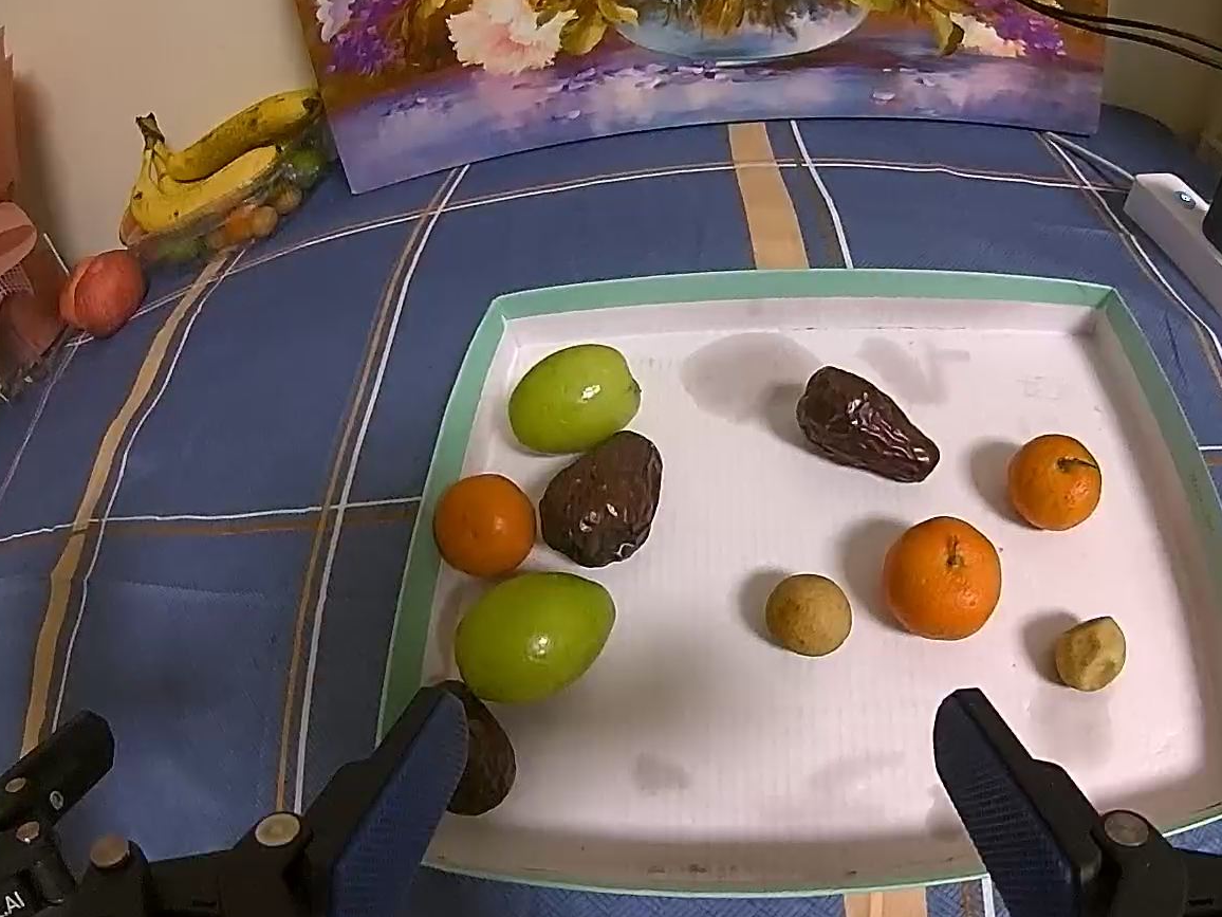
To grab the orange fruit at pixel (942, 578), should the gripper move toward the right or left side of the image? Right.
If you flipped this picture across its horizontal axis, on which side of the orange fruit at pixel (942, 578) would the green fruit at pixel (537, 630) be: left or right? Left.
